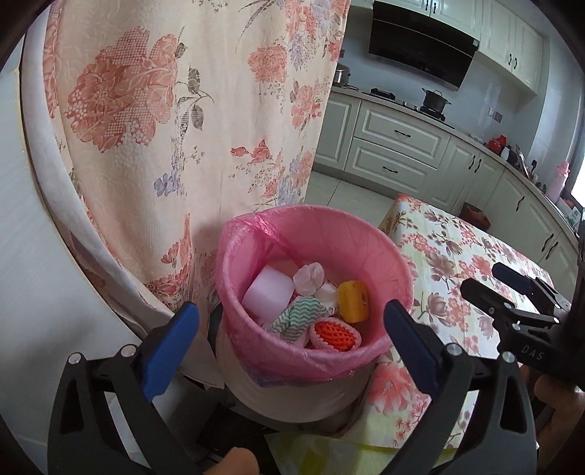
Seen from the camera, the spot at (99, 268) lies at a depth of 145 millimetres.
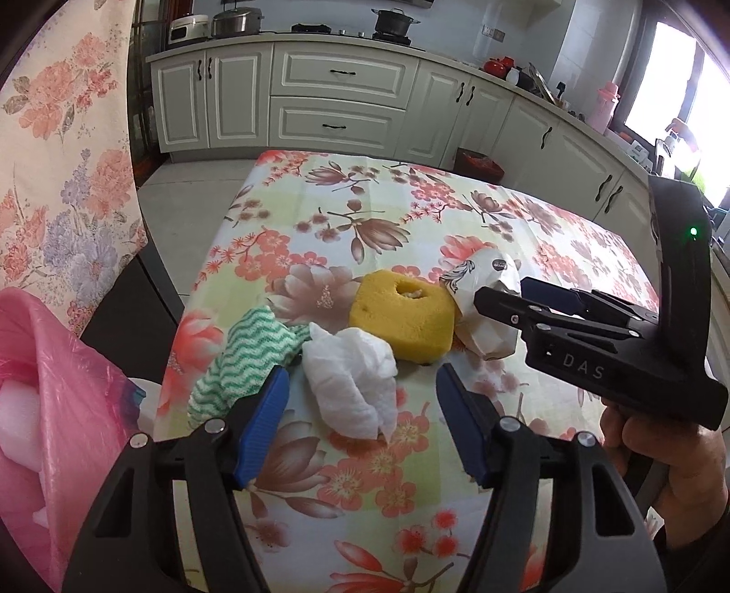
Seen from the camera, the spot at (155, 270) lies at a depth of 544 millimetres.
